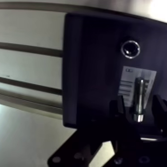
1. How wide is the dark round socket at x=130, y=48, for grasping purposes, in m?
0.018 m
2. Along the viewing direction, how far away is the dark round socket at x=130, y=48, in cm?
15.7 cm
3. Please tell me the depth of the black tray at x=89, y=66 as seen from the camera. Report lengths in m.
0.177 m
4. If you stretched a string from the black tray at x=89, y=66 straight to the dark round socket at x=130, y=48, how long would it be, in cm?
4.8 cm
